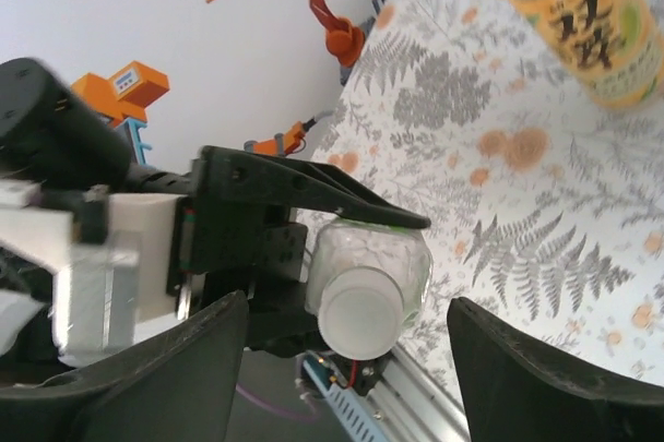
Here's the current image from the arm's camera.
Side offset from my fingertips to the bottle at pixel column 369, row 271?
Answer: Taken left-right from the claw, the bottle at pixel column 369, row 271 is located 8mm to the right.
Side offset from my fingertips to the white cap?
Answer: Taken left-right from the claw, the white cap is located 5mm to the right.
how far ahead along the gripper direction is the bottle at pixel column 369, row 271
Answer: Along the tool axis, the bottle at pixel column 369, row 271 sits beyond the tool tip by 17mm.
